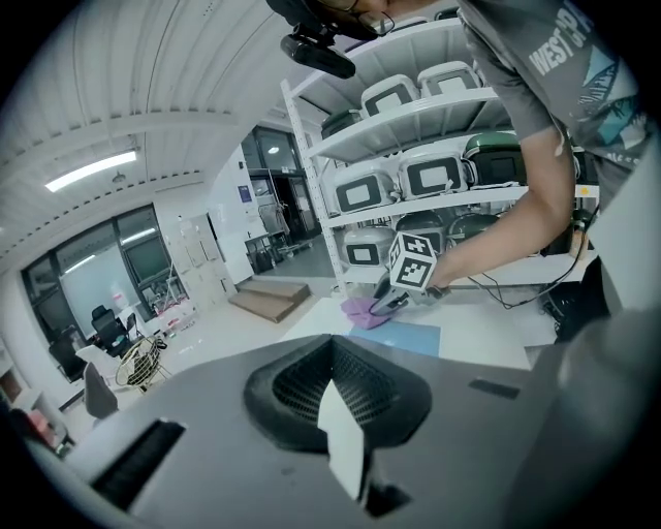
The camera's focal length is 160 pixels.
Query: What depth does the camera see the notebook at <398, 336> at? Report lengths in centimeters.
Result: 32 cm
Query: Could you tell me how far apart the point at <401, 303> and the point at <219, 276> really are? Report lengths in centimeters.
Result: 350 cm
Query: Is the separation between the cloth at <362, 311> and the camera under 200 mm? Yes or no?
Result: no
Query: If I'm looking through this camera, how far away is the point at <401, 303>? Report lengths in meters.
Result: 0.31 m
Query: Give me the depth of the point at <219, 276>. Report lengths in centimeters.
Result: 281 cm
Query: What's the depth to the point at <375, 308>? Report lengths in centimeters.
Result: 34 cm
